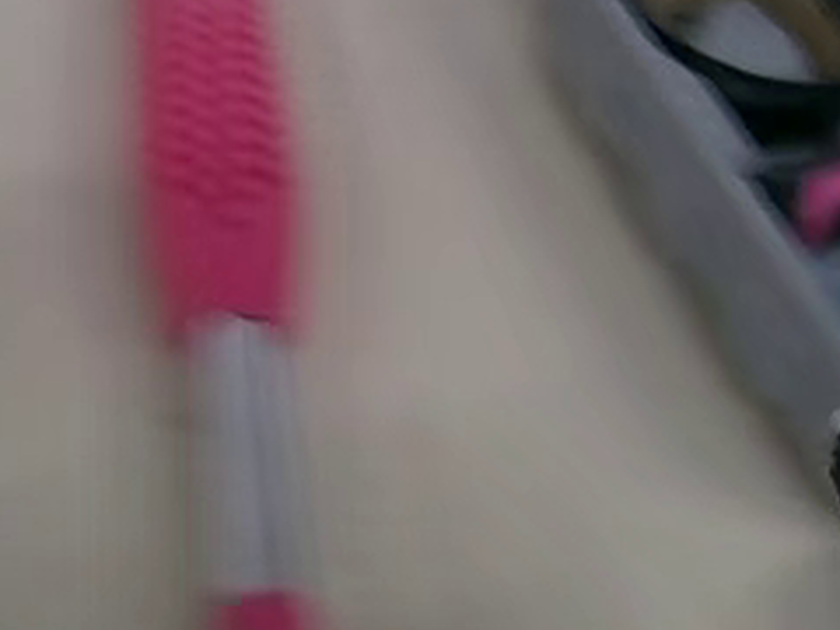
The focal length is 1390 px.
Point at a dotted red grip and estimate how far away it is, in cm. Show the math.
Pixel: (215, 131)
Endpoints: (141, 90), (277, 80)
Size in pixels = √((277 − 141)² + (90 − 80)²) = 136 px
True size ≈ 2.0 cm
Depth = focal length × true size ÷ size in pixels = 1390 × 2.0 ÷ 136 = 20.4 cm
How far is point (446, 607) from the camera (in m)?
0.156
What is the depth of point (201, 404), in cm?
16.9
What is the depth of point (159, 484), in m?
0.160
